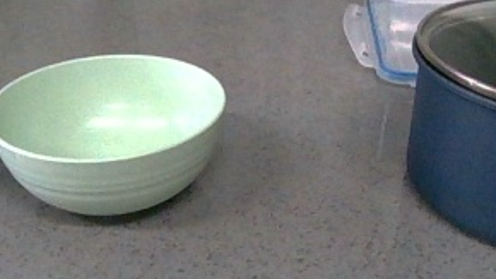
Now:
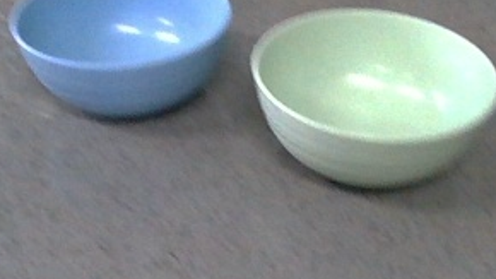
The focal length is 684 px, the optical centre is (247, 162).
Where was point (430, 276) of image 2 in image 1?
out of view
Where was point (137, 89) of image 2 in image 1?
out of view
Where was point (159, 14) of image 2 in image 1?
out of view
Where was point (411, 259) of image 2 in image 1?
[175, 270]
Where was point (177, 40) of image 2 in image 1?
out of view
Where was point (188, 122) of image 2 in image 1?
out of view
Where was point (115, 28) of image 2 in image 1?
out of view
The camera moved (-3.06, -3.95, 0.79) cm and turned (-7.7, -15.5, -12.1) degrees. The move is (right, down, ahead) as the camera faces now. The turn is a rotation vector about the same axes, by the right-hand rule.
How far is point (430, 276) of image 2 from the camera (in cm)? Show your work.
Same point in image 1: out of view, so can't triangulate
Depth ≈ 33.5 cm
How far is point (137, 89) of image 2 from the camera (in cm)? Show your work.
Same point in image 1: out of view, so can't triangulate
Depth ≈ 38.6 cm
